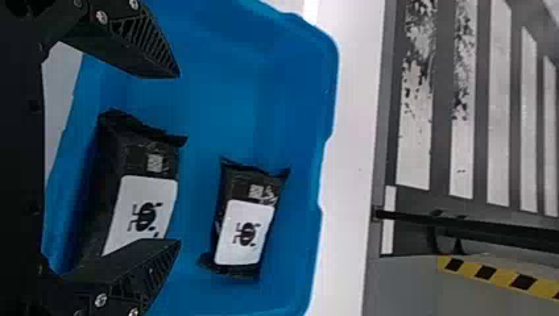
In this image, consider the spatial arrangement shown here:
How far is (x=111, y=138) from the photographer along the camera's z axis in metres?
0.219

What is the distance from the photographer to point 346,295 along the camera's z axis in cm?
43.9

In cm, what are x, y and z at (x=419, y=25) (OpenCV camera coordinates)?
(100.5, -96.8, 209.0)

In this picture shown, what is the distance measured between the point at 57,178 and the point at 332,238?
0.344 m

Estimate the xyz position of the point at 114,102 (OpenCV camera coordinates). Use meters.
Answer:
(-0.153, -0.050, 0.256)

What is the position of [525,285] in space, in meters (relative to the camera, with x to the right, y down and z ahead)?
(1.411, 0.749, 1.656)

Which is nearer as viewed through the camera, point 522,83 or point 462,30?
point 462,30

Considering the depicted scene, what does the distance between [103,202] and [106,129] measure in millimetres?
56

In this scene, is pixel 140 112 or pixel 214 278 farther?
pixel 214 278

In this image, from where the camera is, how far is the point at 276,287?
1.047 feet

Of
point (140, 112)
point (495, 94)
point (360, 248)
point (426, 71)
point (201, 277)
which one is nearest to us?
point (140, 112)

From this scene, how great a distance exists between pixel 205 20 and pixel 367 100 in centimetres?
29.8

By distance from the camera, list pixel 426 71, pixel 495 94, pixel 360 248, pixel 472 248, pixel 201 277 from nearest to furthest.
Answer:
pixel 201 277 < pixel 360 248 < pixel 426 71 < pixel 472 248 < pixel 495 94

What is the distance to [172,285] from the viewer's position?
284mm

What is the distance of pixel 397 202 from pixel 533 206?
284.9 centimetres

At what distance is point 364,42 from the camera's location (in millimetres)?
493

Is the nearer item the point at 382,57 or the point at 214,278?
the point at 214,278

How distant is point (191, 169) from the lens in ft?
1.002

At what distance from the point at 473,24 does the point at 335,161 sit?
121.19 inches

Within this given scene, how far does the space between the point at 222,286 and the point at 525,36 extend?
4786 mm

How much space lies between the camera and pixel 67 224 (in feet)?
0.651

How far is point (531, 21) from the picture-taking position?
372.7cm

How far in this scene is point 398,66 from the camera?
1.905 metres
